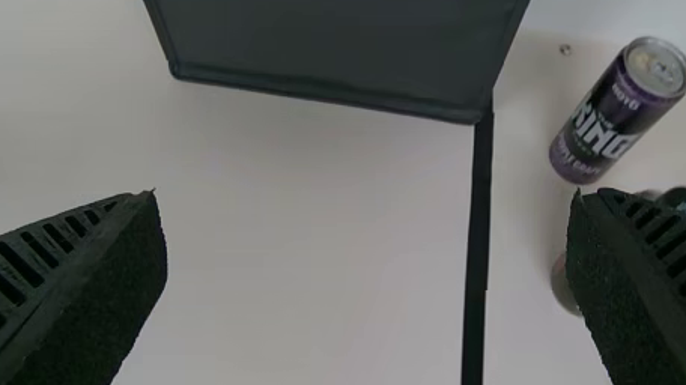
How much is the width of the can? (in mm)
~53 mm.
